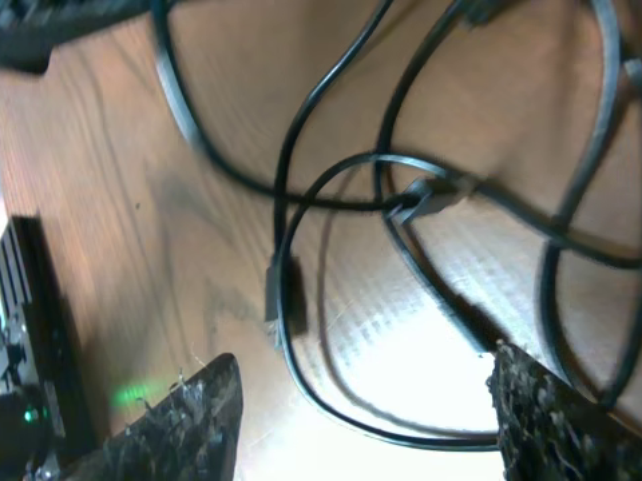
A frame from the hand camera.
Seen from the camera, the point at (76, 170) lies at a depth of forty centimetres.
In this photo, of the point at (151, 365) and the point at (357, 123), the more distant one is the point at (151, 365).
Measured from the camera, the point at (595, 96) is fourteen centimetres away.
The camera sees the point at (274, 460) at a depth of twenty-two centimetres.
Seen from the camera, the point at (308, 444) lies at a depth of twenty-one centimetres.
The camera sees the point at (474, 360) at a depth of sixteen centimetres.
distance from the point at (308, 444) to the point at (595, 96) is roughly nineteen centimetres
